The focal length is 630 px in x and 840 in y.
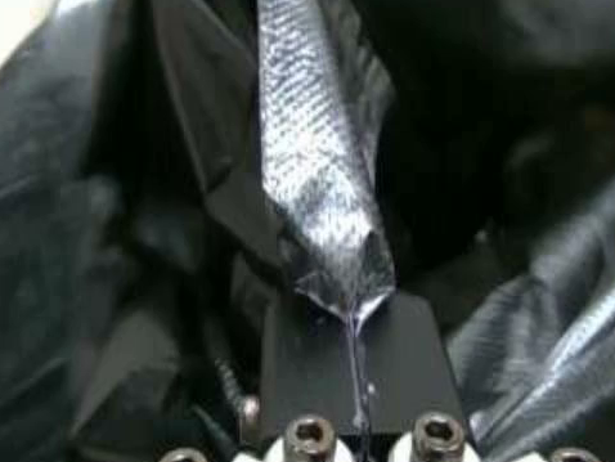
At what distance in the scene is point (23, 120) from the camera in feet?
0.739

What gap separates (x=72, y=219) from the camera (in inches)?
8.81

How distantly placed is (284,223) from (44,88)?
0.140m

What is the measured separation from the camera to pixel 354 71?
15.5cm

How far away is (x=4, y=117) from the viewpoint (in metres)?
0.224

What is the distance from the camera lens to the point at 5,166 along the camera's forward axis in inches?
8.68

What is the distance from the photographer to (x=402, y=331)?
0.129 metres

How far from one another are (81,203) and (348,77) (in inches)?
4.70

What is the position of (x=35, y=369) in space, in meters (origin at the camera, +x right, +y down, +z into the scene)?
(-0.095, 0.036, 0.214)

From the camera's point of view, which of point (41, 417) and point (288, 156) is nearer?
point (288, 156)

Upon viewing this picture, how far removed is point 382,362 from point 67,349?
0.138m

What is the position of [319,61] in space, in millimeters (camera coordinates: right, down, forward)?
(3, -29, 147)

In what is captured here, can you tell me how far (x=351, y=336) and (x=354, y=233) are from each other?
0.017 m

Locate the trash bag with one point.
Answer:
[317,164]

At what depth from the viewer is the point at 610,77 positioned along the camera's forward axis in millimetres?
189

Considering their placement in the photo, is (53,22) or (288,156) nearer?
(288,156)

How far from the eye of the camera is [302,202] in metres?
0.133
